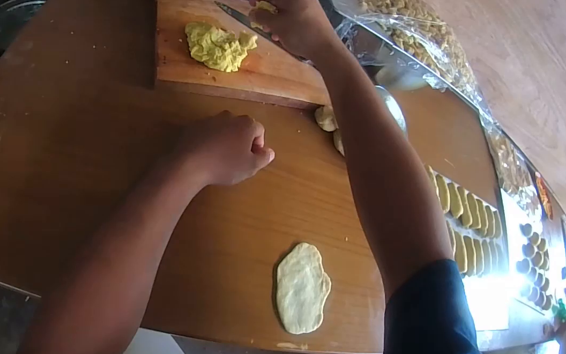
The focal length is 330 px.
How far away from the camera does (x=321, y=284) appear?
1.393 feet

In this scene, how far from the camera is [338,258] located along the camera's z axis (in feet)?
1.51

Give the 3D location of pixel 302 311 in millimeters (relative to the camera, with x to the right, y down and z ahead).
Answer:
(29, 167, 392)

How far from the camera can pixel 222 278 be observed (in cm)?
37.1

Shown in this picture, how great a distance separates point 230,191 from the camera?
0.43m

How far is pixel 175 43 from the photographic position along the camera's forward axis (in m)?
0.46

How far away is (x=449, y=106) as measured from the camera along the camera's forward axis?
3.072 feet

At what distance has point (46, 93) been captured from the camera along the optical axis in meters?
0.34

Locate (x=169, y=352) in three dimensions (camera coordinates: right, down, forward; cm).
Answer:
(-18.8, 30.8, 49.4)

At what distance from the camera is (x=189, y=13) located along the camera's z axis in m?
0.51

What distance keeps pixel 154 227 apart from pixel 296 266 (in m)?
0.21

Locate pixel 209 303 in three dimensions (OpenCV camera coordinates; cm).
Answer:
(-8.1, 14.5, 35.2)

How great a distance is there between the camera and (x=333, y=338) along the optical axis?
1.332ft
